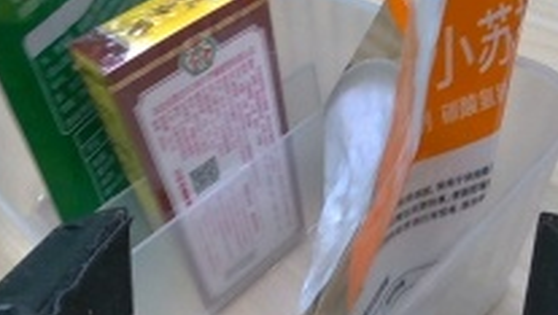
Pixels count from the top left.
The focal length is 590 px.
1. Need depth of the spot at pixel (x=397, y=286) from the camera.
14.8 cm
2. Does the spot at pixel (x=289, y=262) appear deeper in the image than the spot at pixel (x=443, y=170)? Answer yes or no.
yes
3. Let me know the depth of the spot at pixel (x=111, y=297).
8.5 cm
